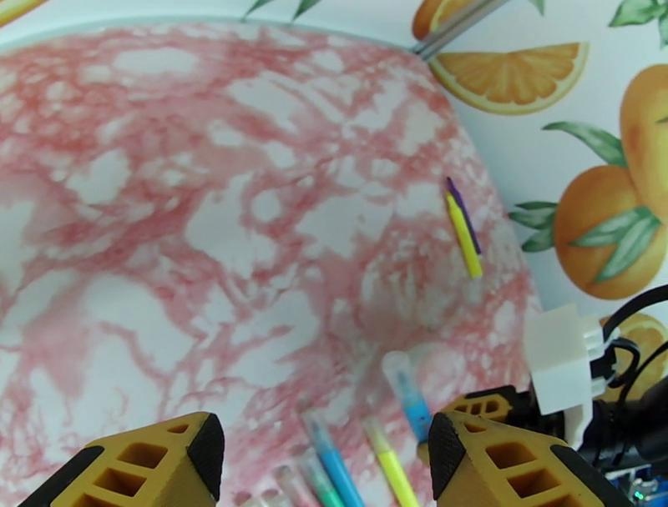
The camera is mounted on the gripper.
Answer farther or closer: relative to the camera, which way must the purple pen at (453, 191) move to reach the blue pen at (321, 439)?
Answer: Closer
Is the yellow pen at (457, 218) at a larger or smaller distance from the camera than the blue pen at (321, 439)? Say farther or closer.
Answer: Farther
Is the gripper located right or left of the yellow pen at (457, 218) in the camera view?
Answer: Left
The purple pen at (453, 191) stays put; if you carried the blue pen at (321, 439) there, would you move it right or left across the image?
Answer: Right
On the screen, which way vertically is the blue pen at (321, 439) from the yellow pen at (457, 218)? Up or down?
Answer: Down
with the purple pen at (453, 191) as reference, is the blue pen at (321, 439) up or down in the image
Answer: Down
